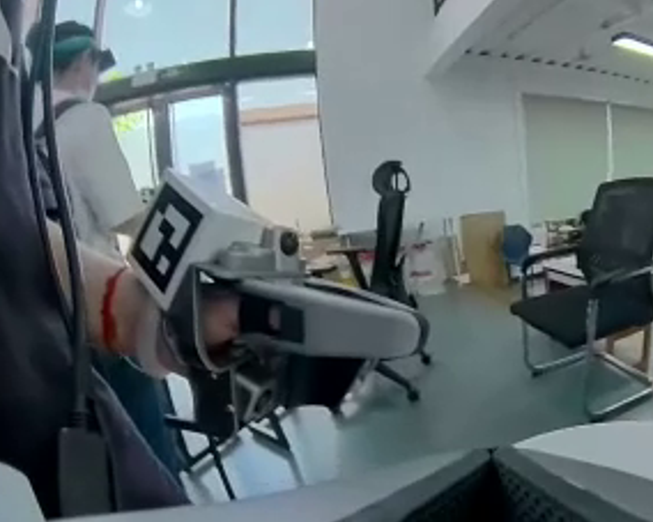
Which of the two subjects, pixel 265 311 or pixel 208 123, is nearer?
pixel 265 311

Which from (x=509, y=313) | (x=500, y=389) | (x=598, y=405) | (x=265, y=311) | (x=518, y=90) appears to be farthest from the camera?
(x=518, y=90)

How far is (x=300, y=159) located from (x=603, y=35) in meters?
3.656

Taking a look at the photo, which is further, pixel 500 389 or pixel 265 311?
pixel 500 389

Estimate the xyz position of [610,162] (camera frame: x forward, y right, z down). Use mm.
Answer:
(3760, 3905, -1571)

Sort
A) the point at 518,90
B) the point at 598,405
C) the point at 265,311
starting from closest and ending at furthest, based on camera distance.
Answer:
the point at 265,311, the point at 598,405, the point at 518,90

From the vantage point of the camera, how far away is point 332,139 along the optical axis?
3.935 m

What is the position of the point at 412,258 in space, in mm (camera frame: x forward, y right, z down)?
(3468, 841, -27)

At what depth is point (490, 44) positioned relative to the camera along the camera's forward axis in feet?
10.969

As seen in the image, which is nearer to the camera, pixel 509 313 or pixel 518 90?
pixel 509 313

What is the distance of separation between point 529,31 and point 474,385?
3.563 meters

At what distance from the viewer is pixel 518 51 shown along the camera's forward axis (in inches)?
133.53

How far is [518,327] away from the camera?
222.0 cm

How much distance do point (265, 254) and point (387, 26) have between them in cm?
438.0

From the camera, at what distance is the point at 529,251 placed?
3714mm

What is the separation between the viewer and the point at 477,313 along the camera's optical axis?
2.690m

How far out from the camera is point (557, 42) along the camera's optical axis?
116.07 inches

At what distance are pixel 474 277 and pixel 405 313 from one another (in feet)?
13.181

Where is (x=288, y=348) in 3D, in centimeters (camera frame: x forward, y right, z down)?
(19.9, -2.2, 4.7)

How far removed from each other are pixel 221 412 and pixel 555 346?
85.98 inches

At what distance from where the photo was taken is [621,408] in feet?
3.238

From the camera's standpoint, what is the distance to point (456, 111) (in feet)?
12.294

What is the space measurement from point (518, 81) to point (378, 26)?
1.846 meters
